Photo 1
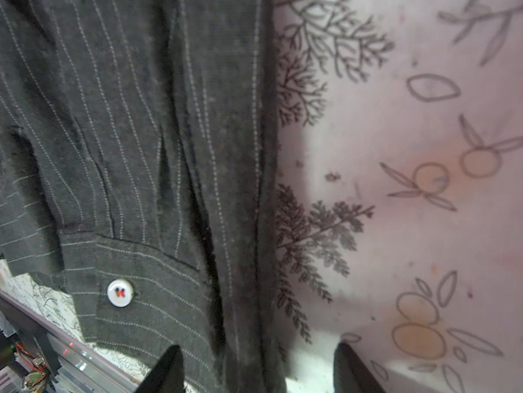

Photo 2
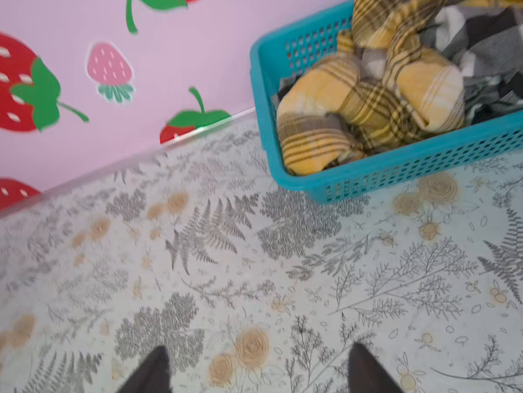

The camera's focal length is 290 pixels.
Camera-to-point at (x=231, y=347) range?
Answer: Close to 33.6cm.
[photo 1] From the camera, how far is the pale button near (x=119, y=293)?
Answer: About 13.3cm from the camera.
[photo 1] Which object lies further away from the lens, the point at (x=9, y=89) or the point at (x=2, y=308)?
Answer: The point at (x=2, y=308) is further.
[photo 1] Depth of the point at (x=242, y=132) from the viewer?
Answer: About 7.4cm.
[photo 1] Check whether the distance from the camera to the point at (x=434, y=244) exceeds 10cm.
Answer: No
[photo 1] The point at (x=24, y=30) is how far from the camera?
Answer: Somewhere near 9.8cm.
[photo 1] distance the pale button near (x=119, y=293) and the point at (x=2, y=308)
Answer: Around 32.2cm.
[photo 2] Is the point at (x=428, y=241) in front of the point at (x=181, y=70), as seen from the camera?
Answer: Yes
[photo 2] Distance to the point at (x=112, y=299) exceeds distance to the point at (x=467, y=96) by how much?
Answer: Estimated 13.3cm.
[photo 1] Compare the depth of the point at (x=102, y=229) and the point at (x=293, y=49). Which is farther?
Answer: The point at (x=102, y=229) sits farther back.
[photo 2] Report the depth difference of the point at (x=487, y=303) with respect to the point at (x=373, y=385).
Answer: 20.9cm behind.
